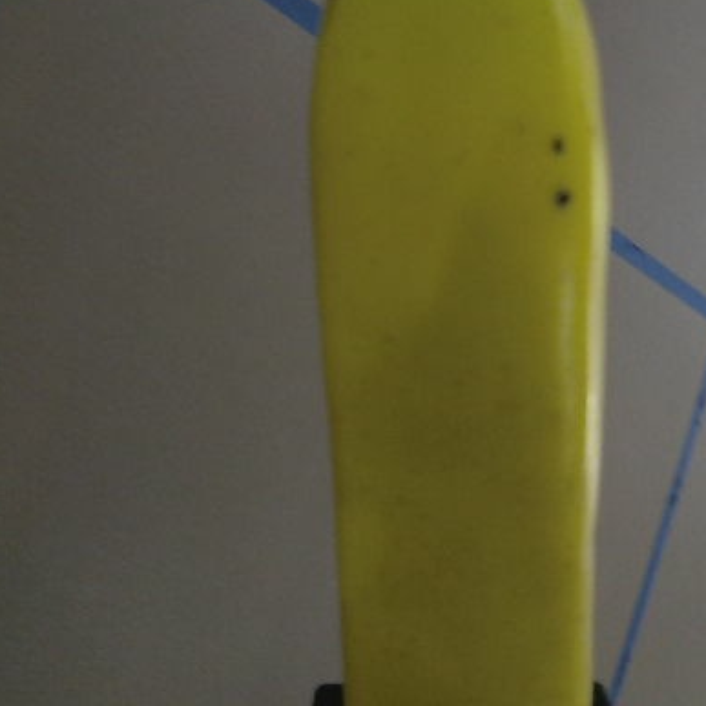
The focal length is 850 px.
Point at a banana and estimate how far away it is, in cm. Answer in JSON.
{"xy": [462, 190], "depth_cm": 9.8}
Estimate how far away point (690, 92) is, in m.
0.47
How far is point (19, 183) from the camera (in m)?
0.24
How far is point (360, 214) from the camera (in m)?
0.10
